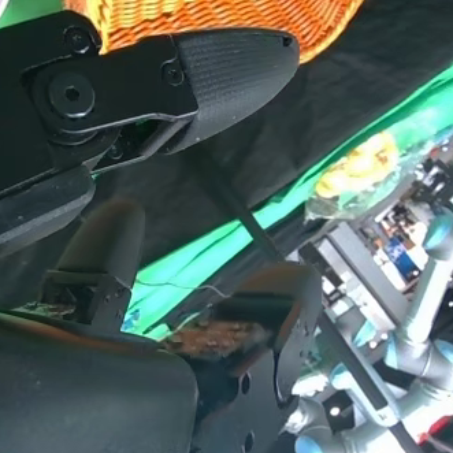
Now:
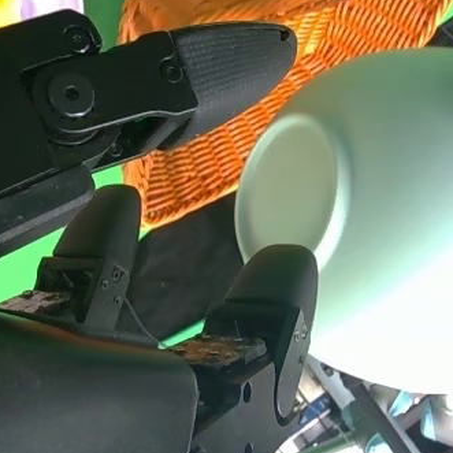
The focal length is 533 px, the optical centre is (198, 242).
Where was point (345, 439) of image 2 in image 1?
[311, 369]
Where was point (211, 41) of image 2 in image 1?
on the gripper
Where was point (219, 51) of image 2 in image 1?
on the gripper
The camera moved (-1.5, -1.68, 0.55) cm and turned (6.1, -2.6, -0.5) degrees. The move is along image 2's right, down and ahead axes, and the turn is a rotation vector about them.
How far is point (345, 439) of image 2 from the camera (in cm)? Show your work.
In image 1: (311, 369)
Lens distortion: small
Without the rotation = (311, 369) rotated by (-6.1, 2.6, 0.5) degrees = (339, 434)
Disparity in x = 339 - 345 = -6 px, too small to triangulate
Depth ~ 136.0 cm
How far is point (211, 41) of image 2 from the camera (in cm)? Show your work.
In image 1: it moves with the camera, so can't triangulate
Depth ~ 9.5 cm
